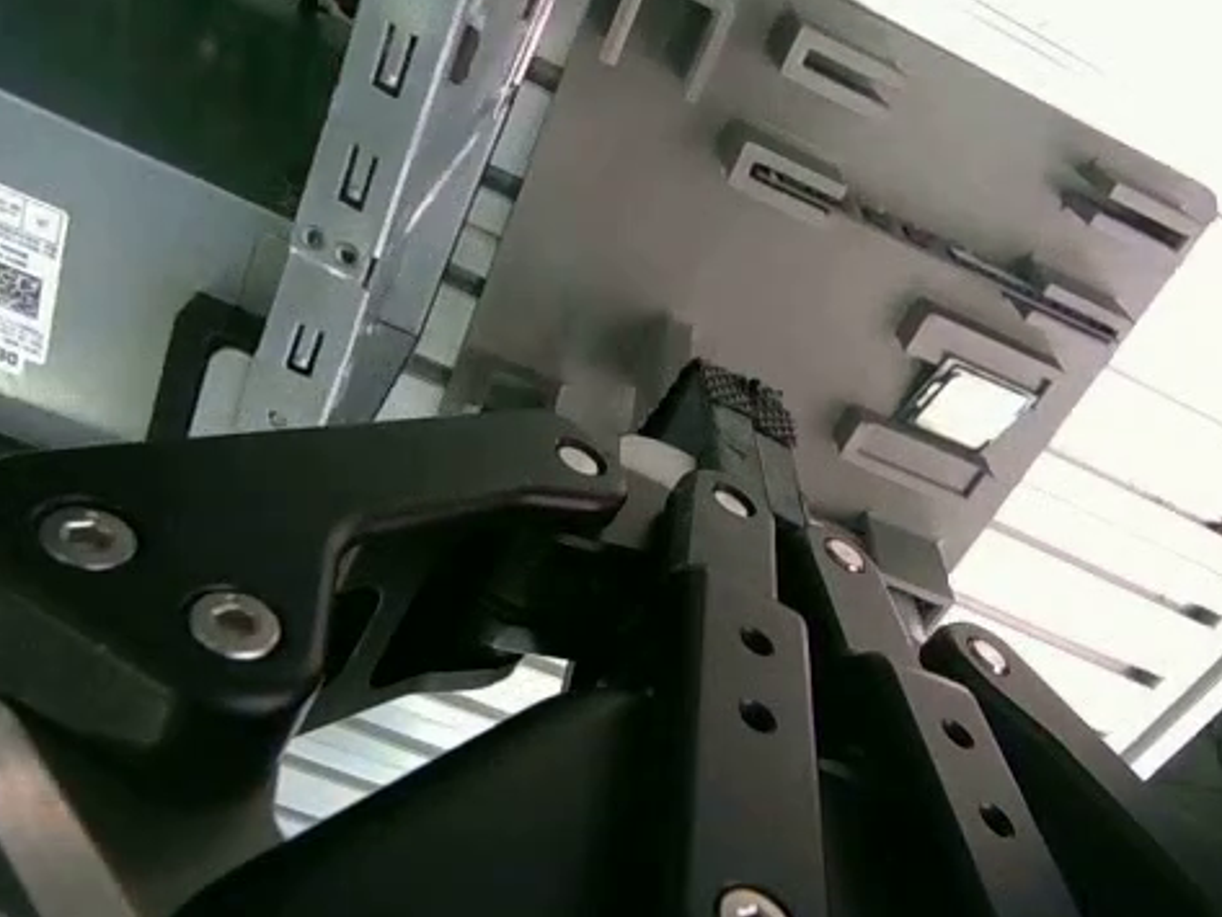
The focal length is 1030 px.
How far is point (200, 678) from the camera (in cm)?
6.8
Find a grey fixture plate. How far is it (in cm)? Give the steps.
Location: (634, 244)
Edge pixels: (535, 147), (1110, 350)
Span in pixels = √((1110 − 535)² + (350 − 147)²) = 610 px
Real span ≈ 21.6 cm
Depth = focal length × real span ÷ span in pixels = 1030 × 21.6 ÷ 610 = 36.5 cm
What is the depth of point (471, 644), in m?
0.110
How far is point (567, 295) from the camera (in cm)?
36.8
